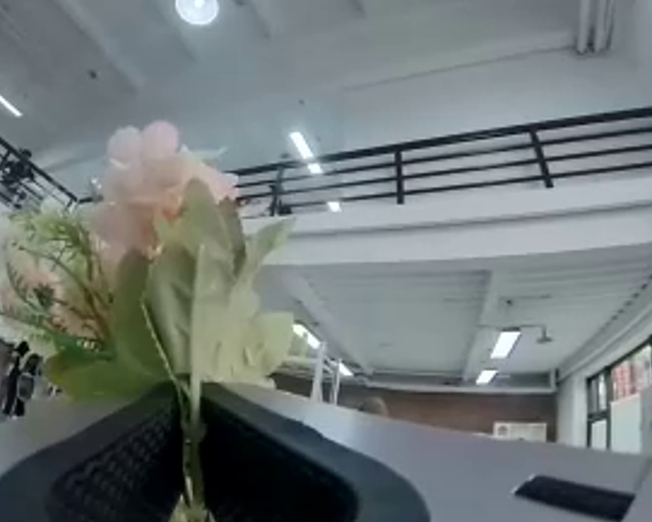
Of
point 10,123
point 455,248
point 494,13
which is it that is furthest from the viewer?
point 10,123

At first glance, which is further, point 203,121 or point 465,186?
point 203,121

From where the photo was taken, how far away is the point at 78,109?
549.0 cm

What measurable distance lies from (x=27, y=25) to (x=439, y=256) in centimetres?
668.4

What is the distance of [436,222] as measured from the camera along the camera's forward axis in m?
2.83

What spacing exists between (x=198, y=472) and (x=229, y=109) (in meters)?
5.28

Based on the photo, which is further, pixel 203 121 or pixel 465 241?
pixel 203 121

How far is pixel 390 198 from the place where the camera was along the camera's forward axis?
3446mm

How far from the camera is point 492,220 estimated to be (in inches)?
108.01

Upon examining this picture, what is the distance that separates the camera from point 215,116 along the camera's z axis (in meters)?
4.78

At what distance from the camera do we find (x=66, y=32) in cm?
402.2

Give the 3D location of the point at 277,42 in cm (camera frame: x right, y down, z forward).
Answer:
(-52.3, -319.0, 478.2)

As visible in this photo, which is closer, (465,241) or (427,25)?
(465,241)

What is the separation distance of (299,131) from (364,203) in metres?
3.01

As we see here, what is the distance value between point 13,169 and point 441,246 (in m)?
5.45

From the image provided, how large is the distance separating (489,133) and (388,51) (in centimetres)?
176.9

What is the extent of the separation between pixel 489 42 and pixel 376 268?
2965mm

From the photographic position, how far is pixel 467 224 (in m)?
2.80

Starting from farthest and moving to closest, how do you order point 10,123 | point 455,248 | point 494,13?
1. point 10,123
2. point 494,13
3. point 455,248

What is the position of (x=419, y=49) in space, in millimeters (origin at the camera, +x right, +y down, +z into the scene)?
(1241, -2401, 4037)

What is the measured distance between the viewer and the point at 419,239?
2.87 meters

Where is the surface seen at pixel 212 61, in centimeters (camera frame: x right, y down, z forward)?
(-163.0, -320.5, 506.9)

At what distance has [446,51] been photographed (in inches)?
154.36
